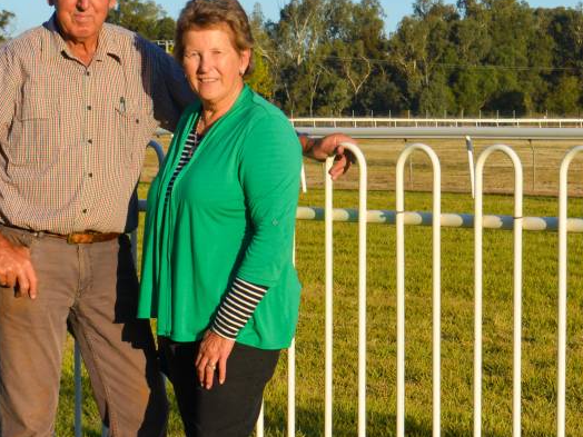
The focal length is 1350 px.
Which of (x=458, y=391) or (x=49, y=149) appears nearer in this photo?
(x=49, y=149)

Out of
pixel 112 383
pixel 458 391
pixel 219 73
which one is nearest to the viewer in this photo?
pixel 219 73

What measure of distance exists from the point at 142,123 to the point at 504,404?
150 inches

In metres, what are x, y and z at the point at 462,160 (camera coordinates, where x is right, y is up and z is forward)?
(4.24, 1.44, 33.57)

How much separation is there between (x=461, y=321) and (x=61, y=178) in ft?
21.0

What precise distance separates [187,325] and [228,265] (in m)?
0.19

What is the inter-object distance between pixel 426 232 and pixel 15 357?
39.4 ft

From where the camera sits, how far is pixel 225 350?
3.42 metres

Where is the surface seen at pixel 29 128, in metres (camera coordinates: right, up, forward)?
(-0.74, 0.26, 3.86)

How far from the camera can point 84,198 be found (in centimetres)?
390

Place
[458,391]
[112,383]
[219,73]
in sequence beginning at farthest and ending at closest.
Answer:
[458,391] > [112,383] > [219,73]

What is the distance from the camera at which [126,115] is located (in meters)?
3.98

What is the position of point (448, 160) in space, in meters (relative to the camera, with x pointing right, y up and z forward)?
(3.99, 1.47, 34.26)

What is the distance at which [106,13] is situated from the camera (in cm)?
387

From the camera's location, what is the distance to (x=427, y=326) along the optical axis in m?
9.99

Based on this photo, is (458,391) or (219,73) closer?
(219,73)

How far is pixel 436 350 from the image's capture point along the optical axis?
12.6 feet

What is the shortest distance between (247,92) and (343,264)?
964 centimetres

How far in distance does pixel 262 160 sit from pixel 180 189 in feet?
0.86

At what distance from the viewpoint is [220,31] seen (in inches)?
135

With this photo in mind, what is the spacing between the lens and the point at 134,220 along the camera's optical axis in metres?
4.19

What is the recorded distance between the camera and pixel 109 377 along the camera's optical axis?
13.4ft
